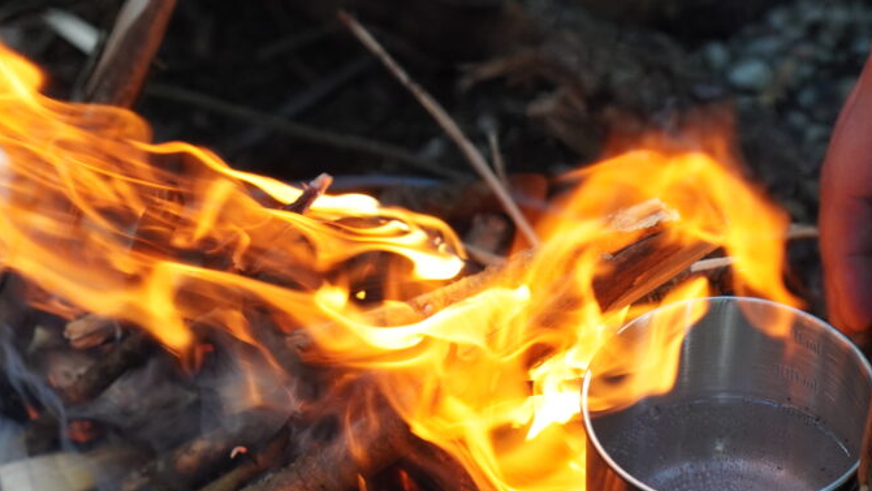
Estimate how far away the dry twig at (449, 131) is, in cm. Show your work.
Edges: (342, 9), (538, 241)
True size: about 10.0 cm
Size in the image = sqrt((538 - 342)^2 + (241 - 9)^2) = 304 px
Focal length: about 3880 px
Depth = focal length * true size / size in the image = 3880 * 10.0 / 304 = 127.6 cm
